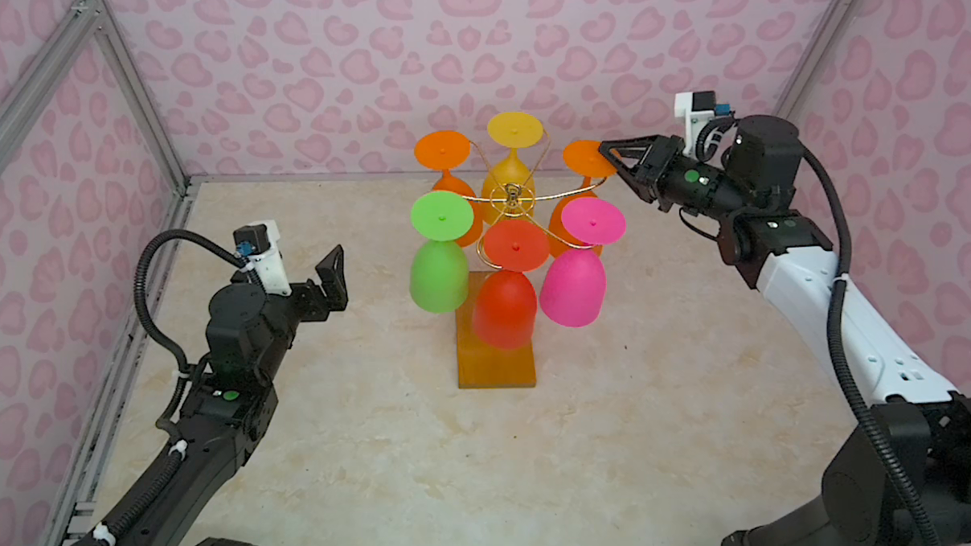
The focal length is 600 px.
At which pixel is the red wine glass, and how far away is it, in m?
(506, 298), 0.740 m
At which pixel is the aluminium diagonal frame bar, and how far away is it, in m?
(74, 25), 0.888 m
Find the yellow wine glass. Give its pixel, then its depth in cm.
(509, 193), 75.5 cm
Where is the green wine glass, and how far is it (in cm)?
(440, 261), 77.1 cm
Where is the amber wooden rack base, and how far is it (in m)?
(478, 363), 0.941 m
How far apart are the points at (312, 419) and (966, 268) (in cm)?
92.6
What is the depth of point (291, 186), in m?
1.22
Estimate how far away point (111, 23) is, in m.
0.97
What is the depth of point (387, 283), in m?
1.07
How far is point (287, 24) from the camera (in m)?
1.01
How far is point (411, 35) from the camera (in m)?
1.03
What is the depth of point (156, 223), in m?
1.19
